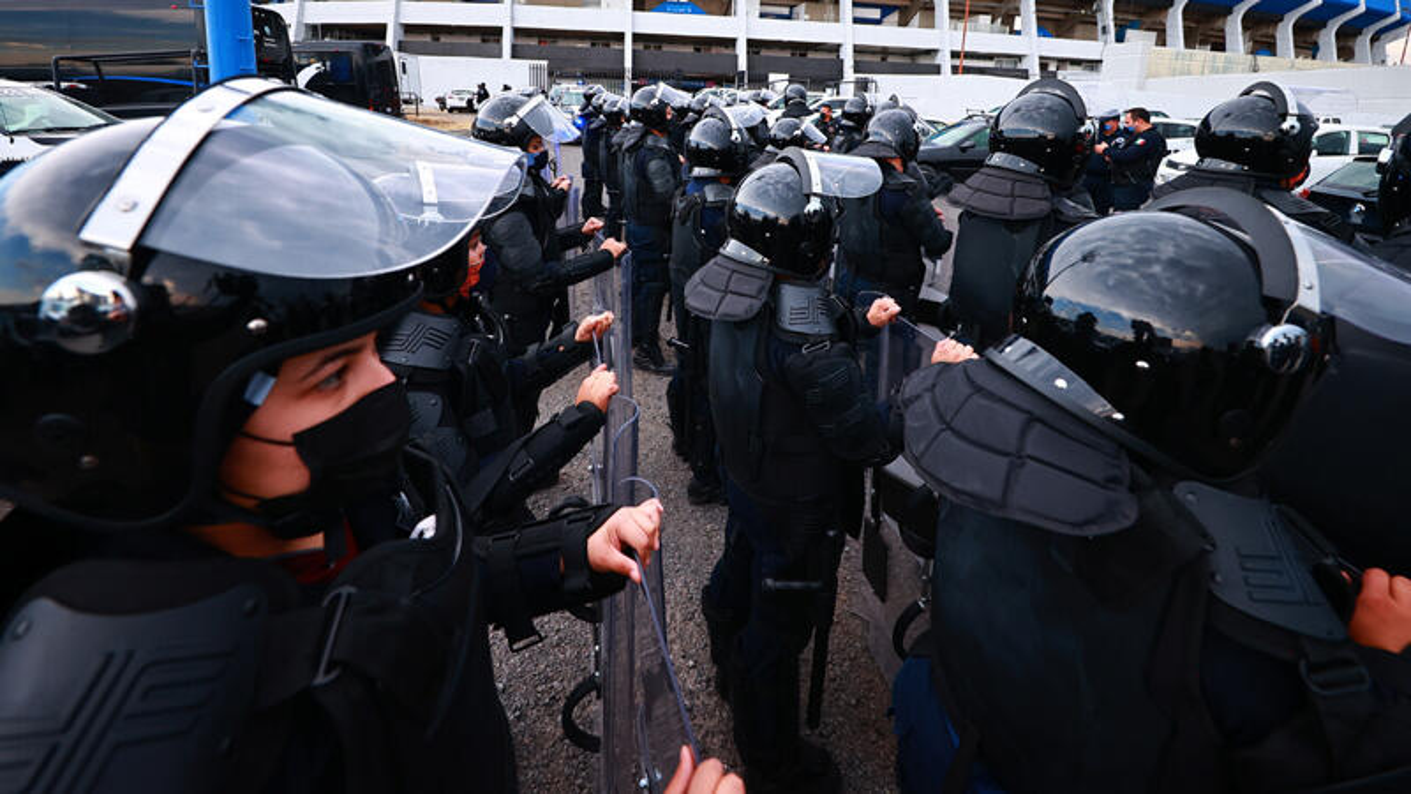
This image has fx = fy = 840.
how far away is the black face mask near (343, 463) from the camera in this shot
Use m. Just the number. 0.551
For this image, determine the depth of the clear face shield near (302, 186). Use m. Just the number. 0.535
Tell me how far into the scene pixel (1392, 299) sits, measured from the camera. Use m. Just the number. 0.705
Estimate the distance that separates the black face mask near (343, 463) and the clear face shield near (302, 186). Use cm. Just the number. 17.8
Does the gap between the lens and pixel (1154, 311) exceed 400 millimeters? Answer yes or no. yes
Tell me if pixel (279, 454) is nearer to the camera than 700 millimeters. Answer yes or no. yes
